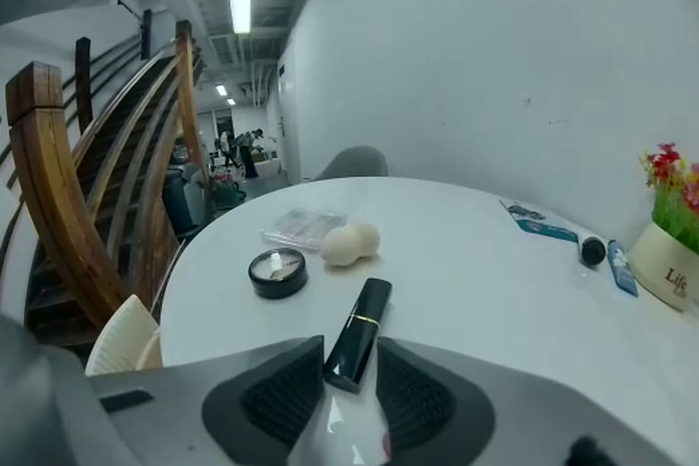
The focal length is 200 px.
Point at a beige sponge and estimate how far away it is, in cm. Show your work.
Location: (351, 244)
Edge pixels: (320, 255), (378, 233)
Span in pixels = √((378 − 320)² + (255 − 233)²) = 62 px
Physical span ≈ 5.6 cm
Distance = focal length × physical span ÷ span in pixels = 200 × 5.6 ÷ 62 = 18.1 cm
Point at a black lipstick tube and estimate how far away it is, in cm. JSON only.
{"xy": [359, 331], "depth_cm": 11.4}
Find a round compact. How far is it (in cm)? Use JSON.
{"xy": [277, 273], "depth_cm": 15.8}
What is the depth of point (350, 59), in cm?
86.5
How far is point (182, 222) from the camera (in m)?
1.538
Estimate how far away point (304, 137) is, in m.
2.011
